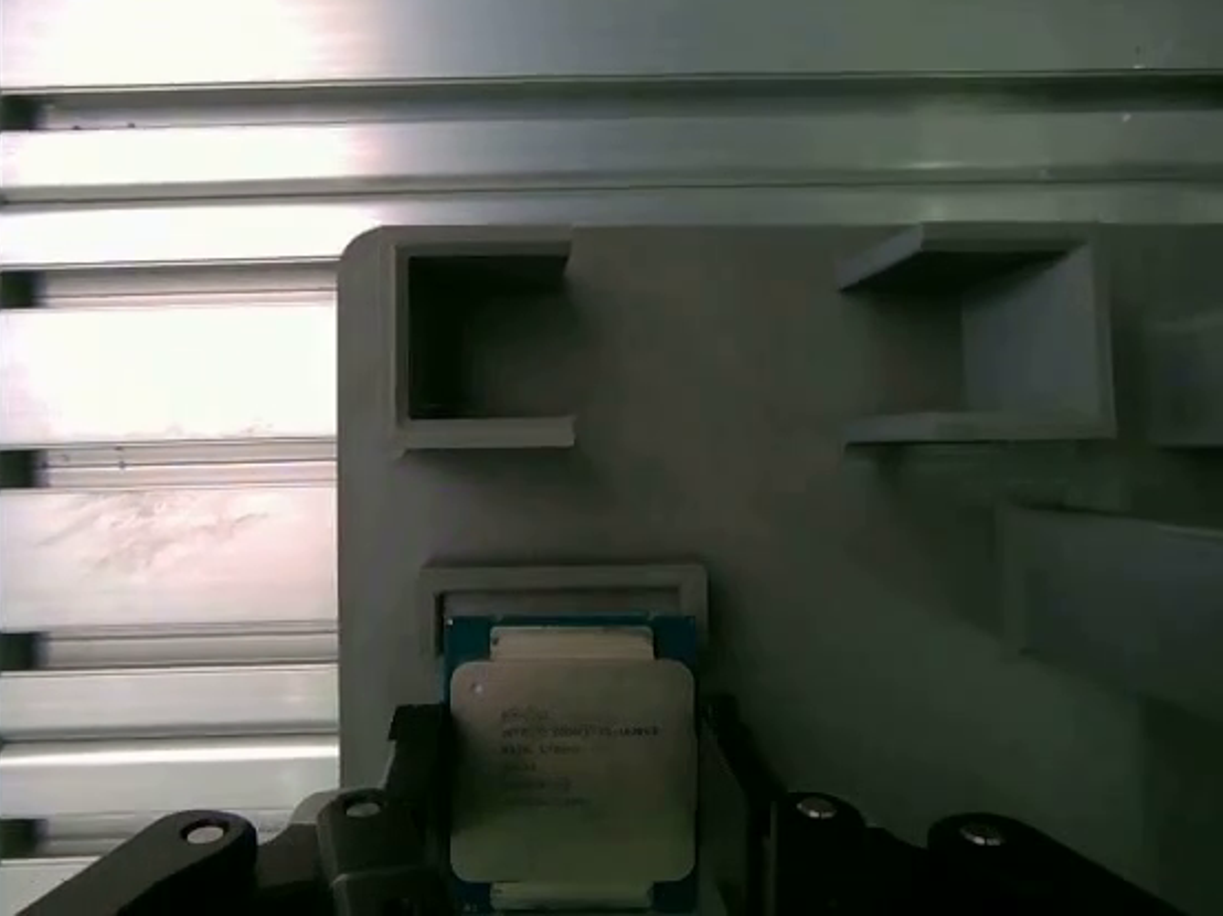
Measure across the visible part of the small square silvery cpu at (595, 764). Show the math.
Real size ≈ 4.0 cm
Edges: (458, 764), (694, 764)
Size in pixels = 694 - 458 = 236 px
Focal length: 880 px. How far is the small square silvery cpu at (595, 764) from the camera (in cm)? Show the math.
Depth = focal length * real size / size in pixels = 880 * 4.0 / 236 = 14.9 cm
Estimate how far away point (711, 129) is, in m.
0.199
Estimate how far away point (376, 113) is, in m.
0.198
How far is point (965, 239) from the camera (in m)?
0.153
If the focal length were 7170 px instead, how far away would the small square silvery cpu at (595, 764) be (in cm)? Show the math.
Depth = focal length * real size / size in pixels = 7170 * 4.0 / 236 = 121.5 cm
